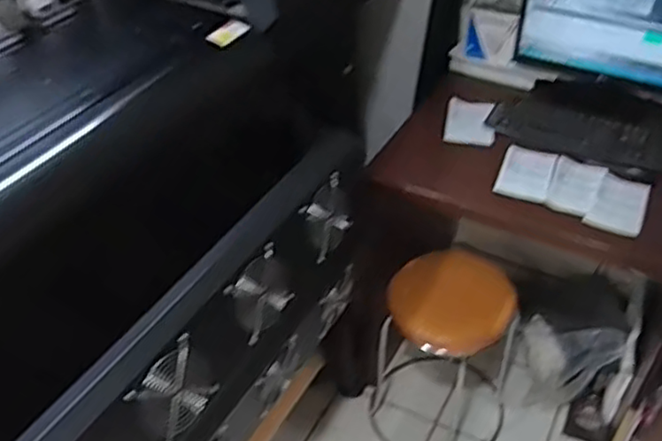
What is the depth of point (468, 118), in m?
1.50
